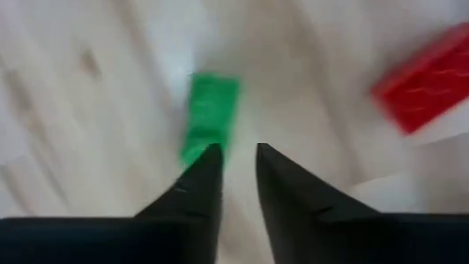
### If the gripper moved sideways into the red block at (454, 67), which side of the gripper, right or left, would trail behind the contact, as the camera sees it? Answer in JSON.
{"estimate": "left"}

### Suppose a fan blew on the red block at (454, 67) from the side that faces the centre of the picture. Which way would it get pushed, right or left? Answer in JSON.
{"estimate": "right"}

